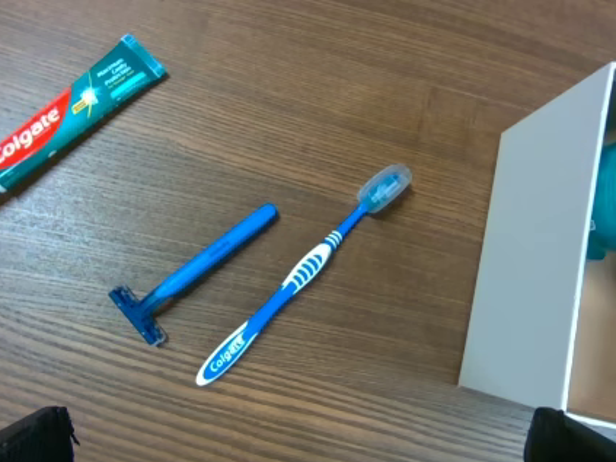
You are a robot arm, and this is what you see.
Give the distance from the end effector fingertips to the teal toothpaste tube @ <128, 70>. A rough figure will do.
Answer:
275 millimeters.
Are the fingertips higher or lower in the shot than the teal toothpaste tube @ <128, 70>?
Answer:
Lower.
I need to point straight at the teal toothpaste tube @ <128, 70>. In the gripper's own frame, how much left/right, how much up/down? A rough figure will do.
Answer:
Left 109 millimeters, up 51 millimeters.
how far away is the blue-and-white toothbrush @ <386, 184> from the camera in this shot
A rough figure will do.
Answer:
304 millimeters.
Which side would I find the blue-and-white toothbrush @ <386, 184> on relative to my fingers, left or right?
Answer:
Right.
